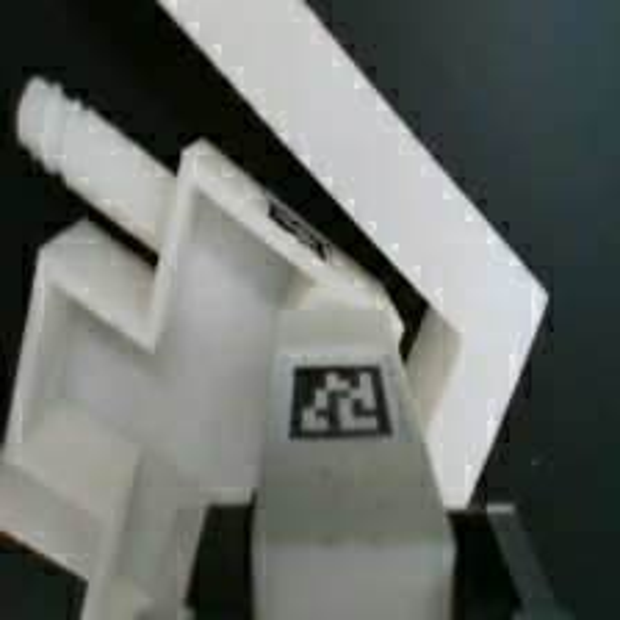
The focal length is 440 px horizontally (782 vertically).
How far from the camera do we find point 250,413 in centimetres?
16.3

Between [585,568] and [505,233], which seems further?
[585,568]

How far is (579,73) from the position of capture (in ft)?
0.510

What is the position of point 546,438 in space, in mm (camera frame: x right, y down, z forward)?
(93, 30, 176)

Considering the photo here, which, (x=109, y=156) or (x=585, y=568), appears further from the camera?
(x=585, y=568)

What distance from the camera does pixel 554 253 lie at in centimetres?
16.5

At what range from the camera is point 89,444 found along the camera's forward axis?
0.150 m

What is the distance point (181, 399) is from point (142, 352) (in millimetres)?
17

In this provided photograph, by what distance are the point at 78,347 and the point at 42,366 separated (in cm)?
1.5

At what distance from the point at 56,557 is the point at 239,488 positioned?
0.061 metres

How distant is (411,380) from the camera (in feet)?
0.523

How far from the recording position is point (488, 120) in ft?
0.510

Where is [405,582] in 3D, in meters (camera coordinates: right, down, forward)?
(0.014, 0.023, 0.065)

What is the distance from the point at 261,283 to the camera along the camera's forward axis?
0.156m

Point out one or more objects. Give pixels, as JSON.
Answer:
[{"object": "tagged post", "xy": [344, 416]}]

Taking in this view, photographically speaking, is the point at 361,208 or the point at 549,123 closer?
the point at 361,208

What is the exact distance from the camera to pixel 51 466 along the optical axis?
0.139 metres

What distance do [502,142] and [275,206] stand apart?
0.272ft
